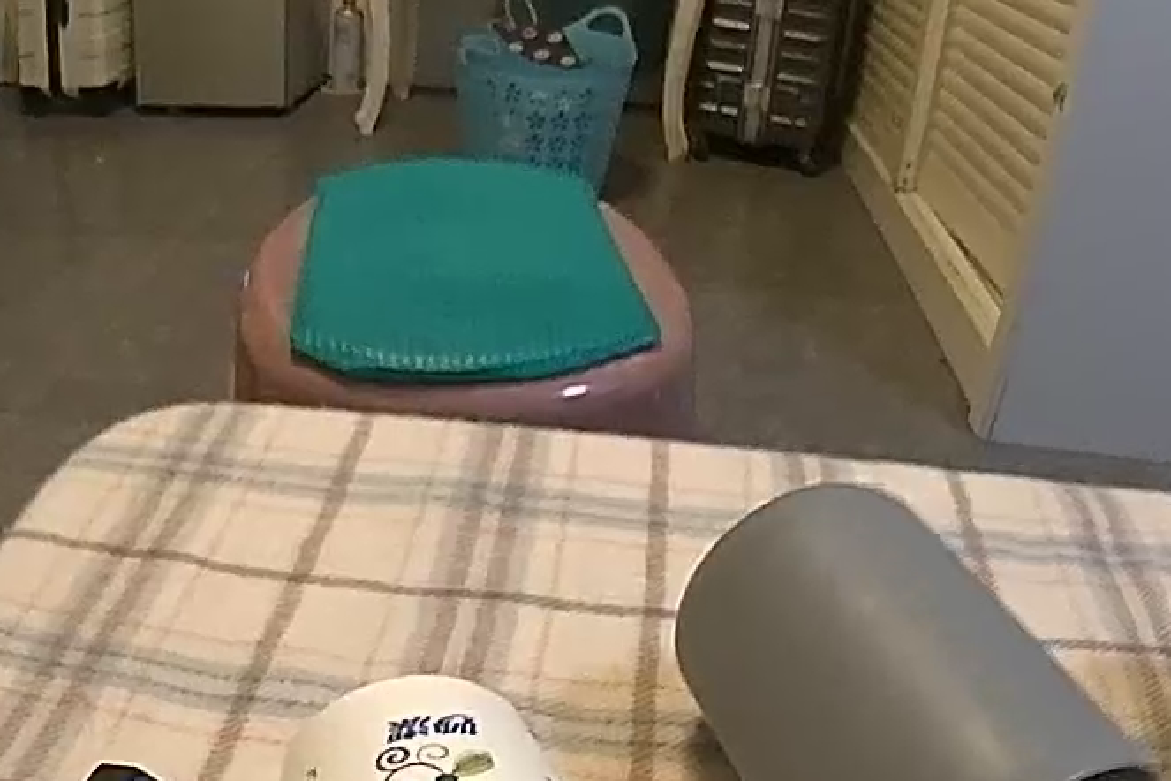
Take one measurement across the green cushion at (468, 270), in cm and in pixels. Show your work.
True span ≈ 18.6 cm
Opposite edges: (301, 270), (627, 270)
Span in the image = 627 - 301 = 326 px
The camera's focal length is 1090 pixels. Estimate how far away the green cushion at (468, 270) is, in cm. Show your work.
Distance from the camera = focal length * true span / span in the image = 1090 * 18.6 / 326 = 62.2 cm
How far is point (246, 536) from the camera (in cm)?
31.4
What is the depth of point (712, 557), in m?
0.243
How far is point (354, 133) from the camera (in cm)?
235.4
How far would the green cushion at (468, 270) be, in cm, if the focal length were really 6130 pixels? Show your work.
Distance from the camera = focal length * true span / span in the image = 6130 * 18.6 / 326 = 349.7 cm
